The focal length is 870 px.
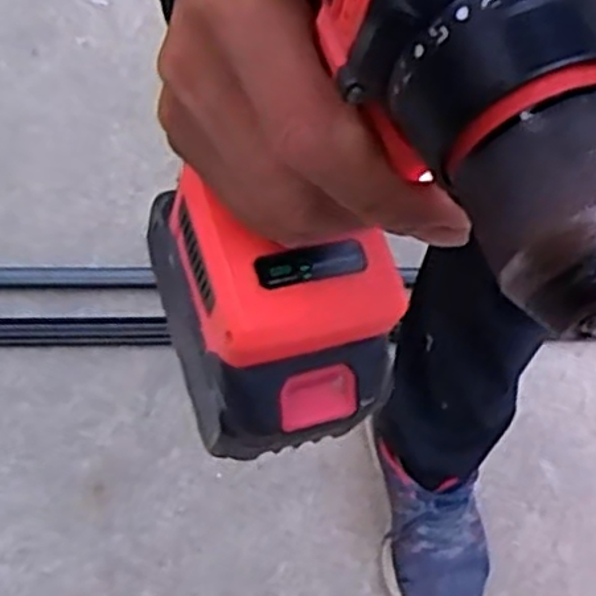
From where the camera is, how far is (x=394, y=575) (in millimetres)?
932

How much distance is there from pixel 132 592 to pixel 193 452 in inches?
6.38

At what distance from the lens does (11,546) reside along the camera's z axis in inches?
36.88

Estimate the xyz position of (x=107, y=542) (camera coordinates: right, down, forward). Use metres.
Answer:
(-0.208, 0.266, 0.953)

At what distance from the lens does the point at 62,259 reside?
108.5cm

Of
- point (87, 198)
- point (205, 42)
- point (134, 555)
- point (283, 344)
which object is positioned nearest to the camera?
point (205, 42)

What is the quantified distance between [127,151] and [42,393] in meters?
0.334

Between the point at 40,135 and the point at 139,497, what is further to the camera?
the point at 40,135

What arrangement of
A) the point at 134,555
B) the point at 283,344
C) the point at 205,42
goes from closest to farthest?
the point at 205,42 < the point at 283,344 < the point at 134,555

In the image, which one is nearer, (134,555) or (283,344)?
(283,344)

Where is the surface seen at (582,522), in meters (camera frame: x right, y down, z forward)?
(0.326, 0.257, 0.998)

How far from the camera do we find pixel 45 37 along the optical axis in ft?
4.116

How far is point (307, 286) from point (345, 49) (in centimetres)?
12.7

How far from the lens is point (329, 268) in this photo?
310 millimetres

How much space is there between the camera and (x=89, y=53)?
123.2 cm

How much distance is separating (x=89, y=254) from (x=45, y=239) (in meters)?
0.058

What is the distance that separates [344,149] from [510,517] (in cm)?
86.6

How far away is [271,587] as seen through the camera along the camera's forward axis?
0.946 metres

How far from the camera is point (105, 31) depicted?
124.7cm

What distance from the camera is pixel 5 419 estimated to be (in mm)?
994

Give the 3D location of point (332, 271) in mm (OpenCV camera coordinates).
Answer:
(12, -10, 311)

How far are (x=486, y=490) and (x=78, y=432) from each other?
0.475 metres
